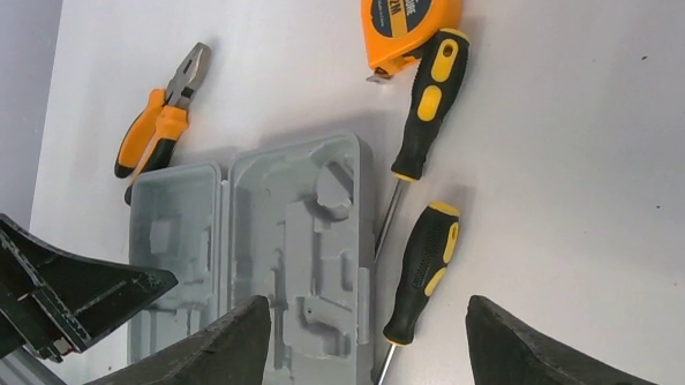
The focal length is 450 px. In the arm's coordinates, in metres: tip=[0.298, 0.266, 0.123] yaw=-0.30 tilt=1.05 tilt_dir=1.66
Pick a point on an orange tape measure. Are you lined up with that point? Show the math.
Orange tape measure: pixel (406, 10)
Where the gripper would land, going straight down: (484, 291)
Error right in the image ≈ -0.038 m
Error up in the image ≈ 0.160 m
Image right, in the arm's axes = (cos(yaw), sin(yaw)) = (cos(-0.30), sin(-0.30)) = (0.955, -0.296)
Image up, in the arm's axes = (-sin(yaw), cos(yaw)) = (0.296, 0.955)
Move = error right * image right + error up * image up = -0.038 * (0.955, -0.296) + 0.160 * (0.296, 0.955) = (0.011, 0.164) m
Goal = tip + move = (0.298, 0.266) + (0.011, 0.164) = (0.309, 0.430) m
Length of the move = sqrt(0.011^2 + 0.164^2) = 0.164 m
Lined up (within 0.02 m)? 0.164 >= 0.02, so no
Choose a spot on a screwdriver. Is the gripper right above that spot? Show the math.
Screwdriver: pixel (431, 242)
Where the gripper would land, going straight down: (484, 291)
Error right in the image ≈ -0.018 m
Error up in the image ≈ 0.026 m
Image right, in the arm's axes = (cos(yaw), sin(yaw)) = (cos(-0.30), sin(-0.30)) = (0.955, -0.296)
Image up, in the arm's axes = (-sin(yaw), cos(yaw)) = (0.296, 0.955)
Move = error right * image right + error up * image up = -0.018 * (0.955, -0.296) + 0.026 * (0.296, 0.955) = (-0.009, 0.030) m
Goal = tip + move = (0.298, 0.266) + (-0.009, 0.030) = (0.289, 0.296) m
Length of the move = sqrt((-0.009)^2 + 0.030^2) = 0.031 m
Lined up (within 0.02 m)? 0.031 >= 0.02, so no
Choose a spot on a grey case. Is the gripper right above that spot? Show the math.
Grey case: pixel (278, 231)
Where the gripper would land, going straight down: (484, 291)
Error right in the image ≈ -0.148 m
Error up in the image ≈ 0.040 m
Image right, in the arm's axes = (cos(yaw), sin(yaw)) = (cos(-0.30), sin(-0.30)) = (0.955, -0.296)
Image up, in the arm's axes = (-sin(yaw), cos(yaw)) = (0.296, 0.955)
Move = error right * image right + error up * image up = -0.148 * (0.955, -0.296) + 0.040 * (0.296, 0.955) = (-0.130, 0.082) m
Goal = tip + move = (0.298, 0.266) + (-0.130, 0.082) = (0.168, 0.348) m
Length of the move = sqrt((-0.130)^2 + 0.082^2) = 0.154 m
Lined up (within 0.02 m)? 0.154 >= 0.02, so no
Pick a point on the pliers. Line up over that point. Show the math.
Pliers: pixel (150, 141)
Where the gripper would land, going straight down: (484, 291)
Error right in the image ≈ -0.306 m
Error up in the image ≈ 0.128 m
Image right, in the arm's axes = (cos(yaw), sin(yaw)) = (cos(-0.30), sin(-0.30)) = (0.955, -0.296)
Image up, in the arm's axes = (-sin(yaw), cos(yaw)) = (0.296, 0.955)
Move = error right * image right + error up * image up = -0.306 * (0.955, -0.296) + 0.128 * (0.296, 0.955) = (-0.254, 0.213) m
Goal = tip + move = (0.298, 0.266) + (-0.254, 0.213) = (0.044, 0.479) m
Length of the move = sqrt((-0.254)^2 + 0.213^2) = 0.331 m
Already lined up (within 0.02 m)? 0.331 >= 0.02, so no
